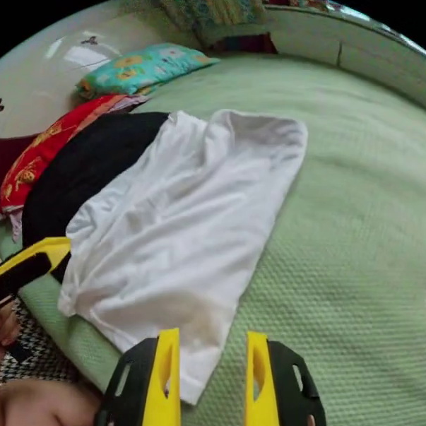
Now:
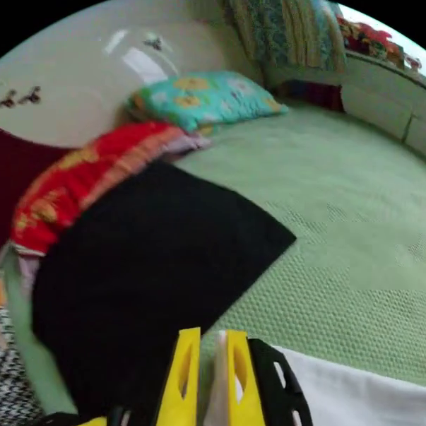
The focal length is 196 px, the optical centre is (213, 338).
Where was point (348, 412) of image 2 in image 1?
[254, 195]
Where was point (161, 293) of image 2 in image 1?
[108, 175]
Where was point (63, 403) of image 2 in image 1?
[46, 292]
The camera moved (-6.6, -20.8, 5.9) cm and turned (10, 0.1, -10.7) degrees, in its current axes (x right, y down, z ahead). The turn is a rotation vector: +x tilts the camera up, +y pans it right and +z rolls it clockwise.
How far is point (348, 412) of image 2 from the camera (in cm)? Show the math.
Match in image 1: (254, 195)
Lens distortion: too large to triangulate
Depth ≈ 17.5 cm
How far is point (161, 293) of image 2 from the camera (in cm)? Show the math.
Match in image 1: (108, 175)
Lens distortion: too large to triangulate
Depth ≈ 23.0 cm
